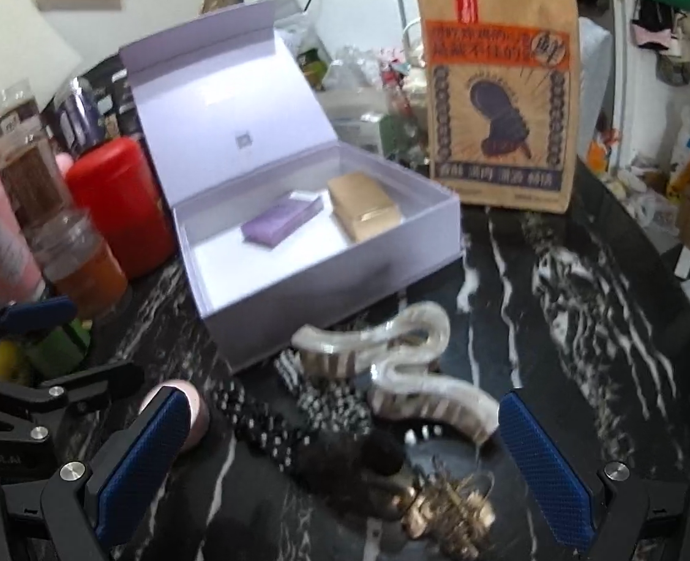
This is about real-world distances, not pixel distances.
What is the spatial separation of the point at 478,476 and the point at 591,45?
0.621 meters

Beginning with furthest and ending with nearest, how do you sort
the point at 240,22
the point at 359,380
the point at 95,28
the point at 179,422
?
the point at 95,28 → the point at 240,22 → the point at 359,380 → the point at 179,422

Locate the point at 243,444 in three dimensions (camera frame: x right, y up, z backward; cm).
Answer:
(-6.6, -10.6, -22.2)

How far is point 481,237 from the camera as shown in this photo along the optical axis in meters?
0.344

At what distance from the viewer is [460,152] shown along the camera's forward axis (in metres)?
0.359

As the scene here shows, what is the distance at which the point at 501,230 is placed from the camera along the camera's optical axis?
34.7 cm

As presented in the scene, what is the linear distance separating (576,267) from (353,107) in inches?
14.26

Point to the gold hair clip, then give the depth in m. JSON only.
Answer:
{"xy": [448, 516], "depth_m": 0.144}

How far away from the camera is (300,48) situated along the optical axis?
2.023ft

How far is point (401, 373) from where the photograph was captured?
7.95 inches

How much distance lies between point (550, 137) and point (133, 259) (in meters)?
0.465

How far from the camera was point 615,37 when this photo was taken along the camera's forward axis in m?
1.217

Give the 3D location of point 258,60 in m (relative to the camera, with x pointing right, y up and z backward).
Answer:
(-0.119, 0.300, -0.444)

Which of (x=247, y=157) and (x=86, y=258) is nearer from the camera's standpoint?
(x=86, y=258)

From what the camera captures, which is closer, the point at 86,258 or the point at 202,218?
the point at 86,258

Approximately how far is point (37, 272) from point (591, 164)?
2.149 metres

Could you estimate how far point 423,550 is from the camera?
0.153 meters

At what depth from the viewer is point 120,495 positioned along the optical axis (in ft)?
0.215
